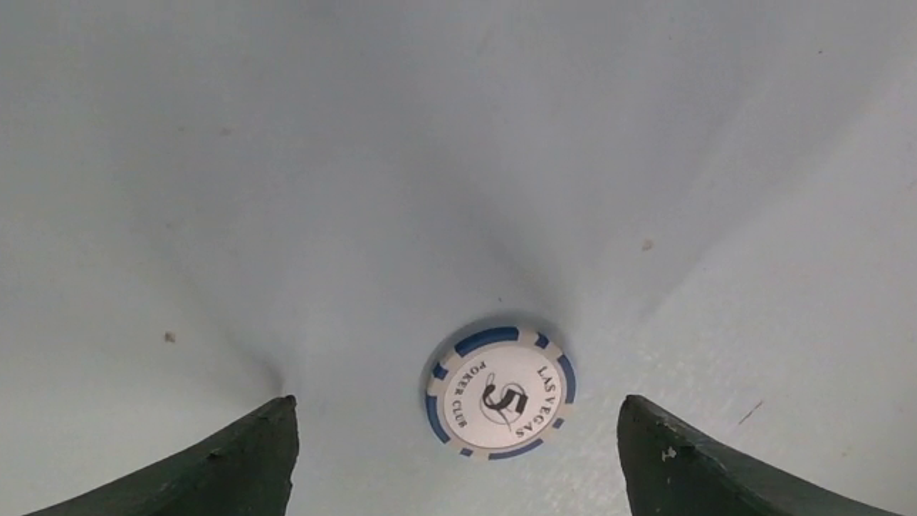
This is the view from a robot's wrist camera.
Tell me the sideways distance I'd have to cover to line up with the blue-and-white poker chip. (in cm) Don't use digits.

right: one centimetre

